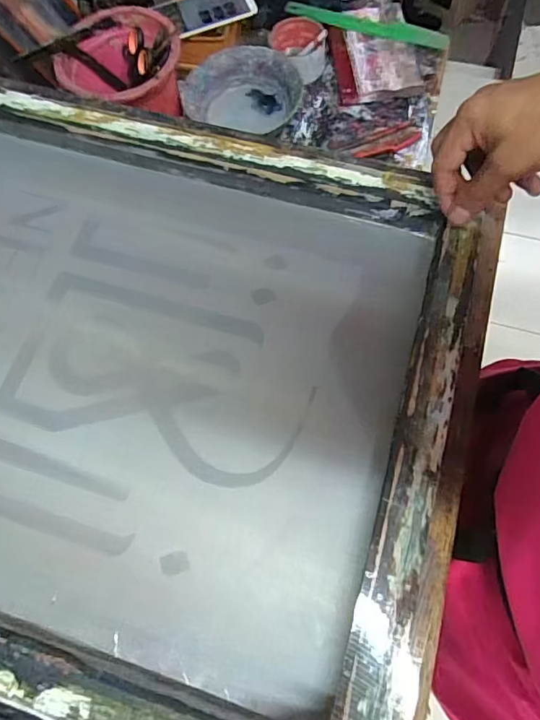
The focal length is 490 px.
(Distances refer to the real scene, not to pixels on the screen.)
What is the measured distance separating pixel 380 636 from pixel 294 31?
2.489 ft

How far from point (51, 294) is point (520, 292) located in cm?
135.2

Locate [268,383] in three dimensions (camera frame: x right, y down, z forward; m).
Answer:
(-0.001, 0.019, 0.419)

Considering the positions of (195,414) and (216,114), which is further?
(216,114)

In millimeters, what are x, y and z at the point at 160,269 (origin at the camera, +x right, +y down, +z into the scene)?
(-103, -86, 454)

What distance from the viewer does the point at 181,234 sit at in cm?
45.8

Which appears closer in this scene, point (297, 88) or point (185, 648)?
point (185, 648)

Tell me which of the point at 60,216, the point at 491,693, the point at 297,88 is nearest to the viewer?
the point at 491,693

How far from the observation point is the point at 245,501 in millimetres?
390

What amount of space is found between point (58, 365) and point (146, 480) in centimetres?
13.0

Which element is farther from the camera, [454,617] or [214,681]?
[454,617]

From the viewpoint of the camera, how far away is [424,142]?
25.78 inches

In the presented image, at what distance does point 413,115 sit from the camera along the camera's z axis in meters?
0.679

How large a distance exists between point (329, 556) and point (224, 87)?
0.616 metres

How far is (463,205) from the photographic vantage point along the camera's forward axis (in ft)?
1.241

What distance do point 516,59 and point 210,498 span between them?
1.985 metres

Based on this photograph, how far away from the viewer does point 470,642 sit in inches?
17.51

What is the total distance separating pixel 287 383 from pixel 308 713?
23.0cm

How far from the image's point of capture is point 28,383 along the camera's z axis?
0.422 metres

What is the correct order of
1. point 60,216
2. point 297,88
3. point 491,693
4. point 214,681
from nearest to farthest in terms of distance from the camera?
point 214,681 < point 491,693 < point 60,216 < point 297,88

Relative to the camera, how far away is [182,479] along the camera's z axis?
0.394 m

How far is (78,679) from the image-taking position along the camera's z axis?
32.2 cm

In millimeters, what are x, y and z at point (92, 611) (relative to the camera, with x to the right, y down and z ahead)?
(-130, 182, 371)
